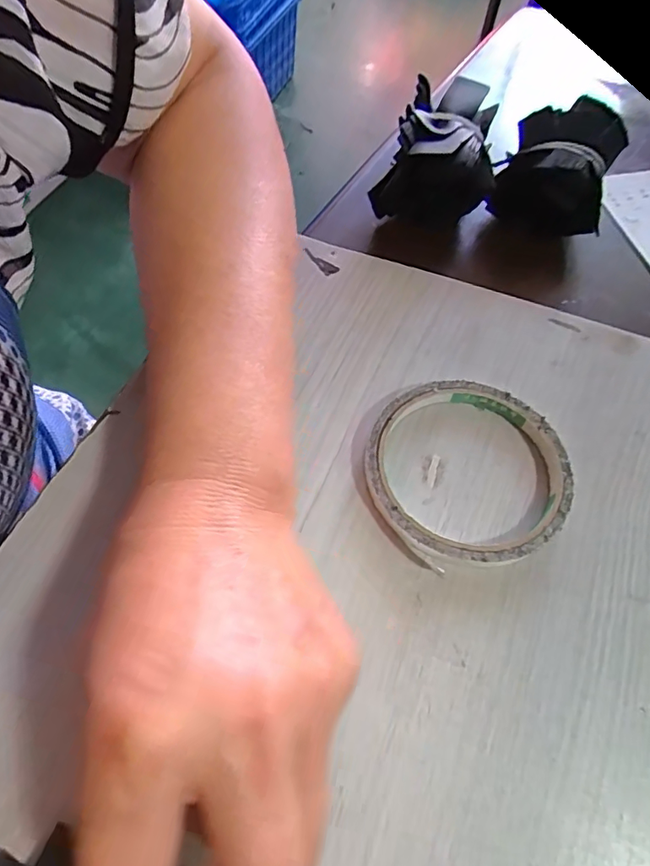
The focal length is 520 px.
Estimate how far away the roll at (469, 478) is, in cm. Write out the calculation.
Endpoints: (364, 476), (573, 476)
Actual size ≈ 9.4 cm
Size in the image = 573 - 364 = 209 px
Distance = focal length × actual size / size in the image = 520 × 9.4 / 209 = 23.4 cm
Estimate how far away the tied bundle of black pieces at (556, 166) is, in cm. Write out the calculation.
Endpoints: (585, 95), (539, 232)
Actual size ≈ 9.0 cm
Size in the image = √((585 - 539)² + (232 - 95)²) = 145 px
Distance = focal length × actual size / size in the image = 520 × 9.0 / 145 = 32.3 cm
